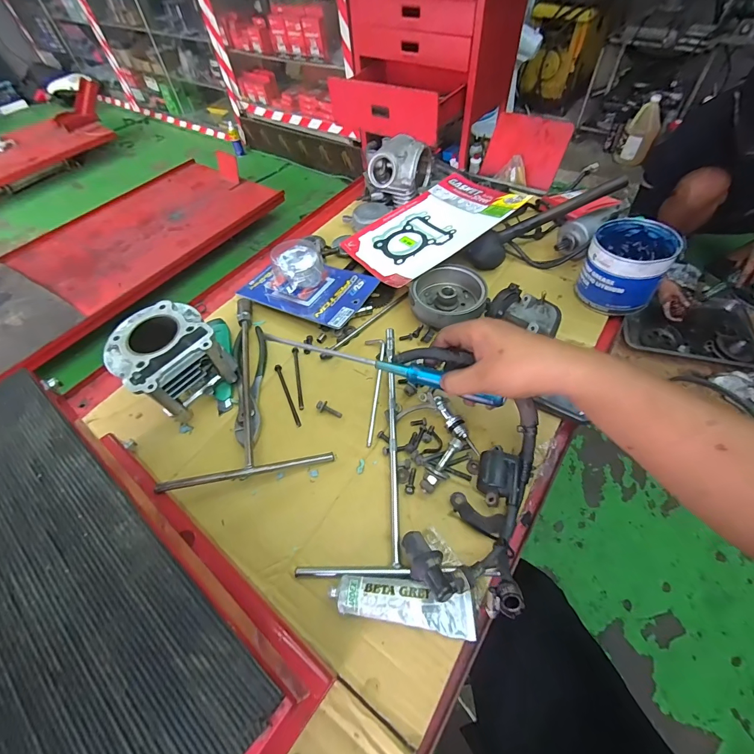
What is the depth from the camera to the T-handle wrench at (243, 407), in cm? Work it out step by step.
Opposite edges: (242, 299), (242, 480)
Real size across the view: about 24.5 cm
Size in the image = 480 - 299 = 181 px
Focal length: about 360 px
Distance = focal length * real size / size in the image = 360 * 24.5 / 181 = 48.7 cm
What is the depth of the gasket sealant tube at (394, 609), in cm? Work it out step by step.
Opposite edges: (330, 593), (475, 617)
Real size across the view: about 13.3 cm
Size in the image = sqrt((475 - 330)^2 + (617 - 593)^2) = 147 px
Distance = focal length * real size / size in the image = 360 * 13.3 / 147 = 32.6 cm
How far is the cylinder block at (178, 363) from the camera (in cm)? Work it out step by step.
Opposite edges: (111, 332), (189, 422)
Real size across the view: about 15.2 cm
Size in the image = sqrt((189 - 111)^2 + (422 - 332)^2) = 119 px
Distance = focal length * real size / size in the image = 360 * 15.2 / 119 = 46.0 cm
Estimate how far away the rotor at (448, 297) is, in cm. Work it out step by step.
Opposite edges: (408, 296), (488, 296)
Real size across the view: about 11.7 cm
Size in the image = 488 - 408 = 80 px
Distance = focal length * real size / size in the image = 360 * 11.7 / 80 = 52.6 cm
